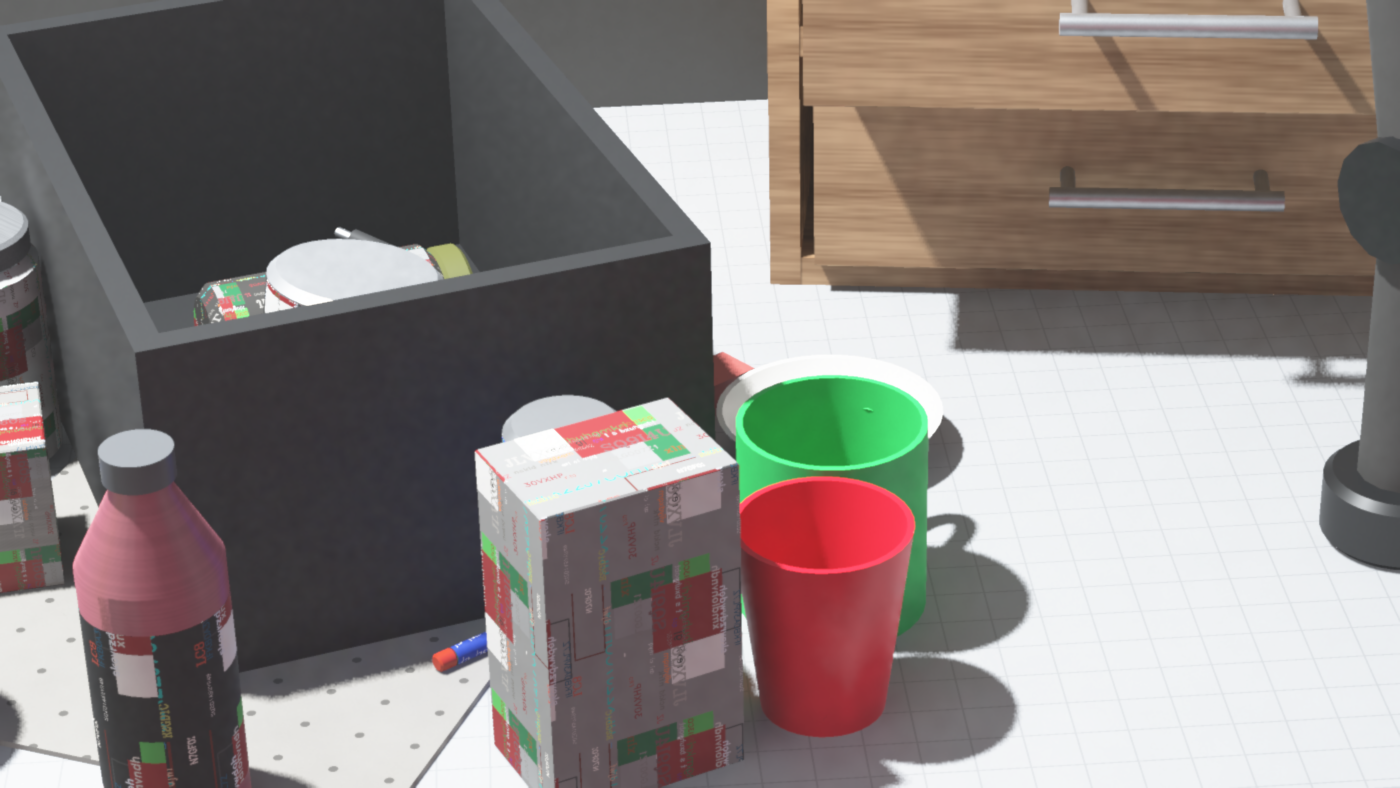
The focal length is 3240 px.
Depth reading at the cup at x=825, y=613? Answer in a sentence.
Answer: Along the camera's viewing axis, the cup at x=825, y=613 is 1.36 metres out.
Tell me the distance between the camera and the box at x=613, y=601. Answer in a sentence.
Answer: From the lens, the box at x=613, y=601 is about 1.32 metres away.
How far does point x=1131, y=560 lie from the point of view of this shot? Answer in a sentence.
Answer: In this image, the depth of point x=1131, y=560 is roughly 1.52 metres.
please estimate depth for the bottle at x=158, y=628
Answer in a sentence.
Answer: The camera sees the bottle at x=158, y=628 at a depth of 1.29 metres.
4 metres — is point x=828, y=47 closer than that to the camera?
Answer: Yes.
